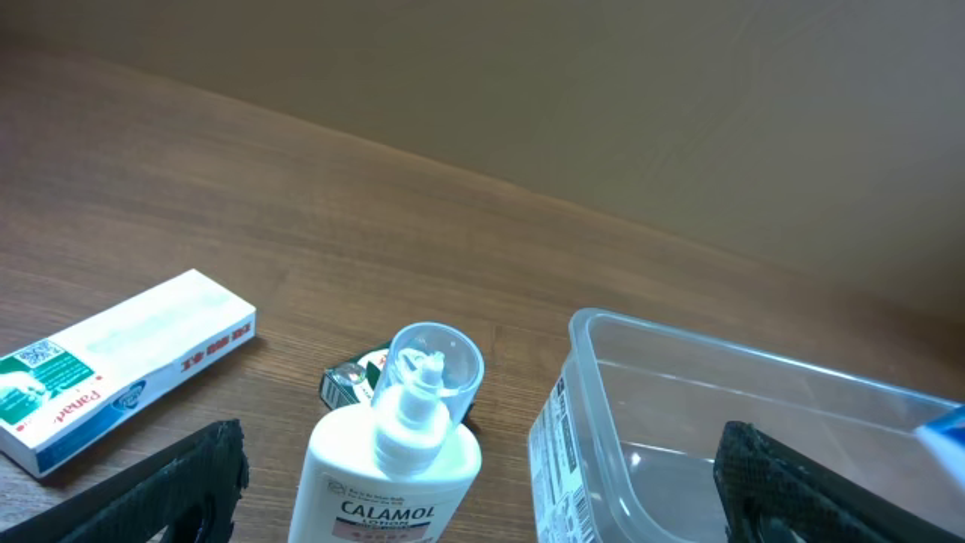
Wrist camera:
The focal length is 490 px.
how far forward along the gripper's axis is the bottle relative to the finger tips
I need it in inches. Answer in a sentence. -> The fingertips would draw even with the bottle after a forward move of 1.6 in.
I need to point straight at the bottle. How much left/right, how much up/down (inches)? Answer in a sentence. -> For the TCP to aim directly at the bottle, the required in-plane correction is 1.1 in to the left and 1.9 in down.
